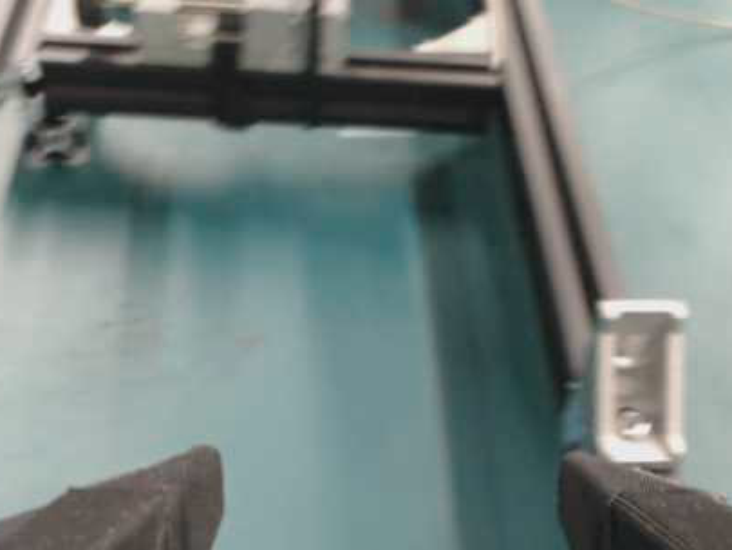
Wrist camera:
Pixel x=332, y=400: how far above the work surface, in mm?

approx. 0 mm

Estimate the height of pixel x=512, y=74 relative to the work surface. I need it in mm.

approx. 37 mm

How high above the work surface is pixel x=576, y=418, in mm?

approx. 31 mm

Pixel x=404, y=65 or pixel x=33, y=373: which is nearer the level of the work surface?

pixel x=33, y=373

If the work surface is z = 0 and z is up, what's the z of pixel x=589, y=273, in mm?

approx. 32 mm

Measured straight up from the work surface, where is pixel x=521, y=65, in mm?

approx. 36 mm

